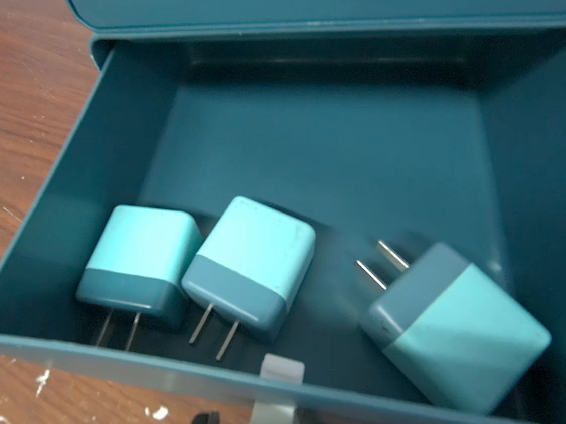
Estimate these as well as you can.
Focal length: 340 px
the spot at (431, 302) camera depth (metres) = 0.129
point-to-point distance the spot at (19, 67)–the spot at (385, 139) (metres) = 0.301
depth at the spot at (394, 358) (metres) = 0.133
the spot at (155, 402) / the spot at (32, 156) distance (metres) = 0.180
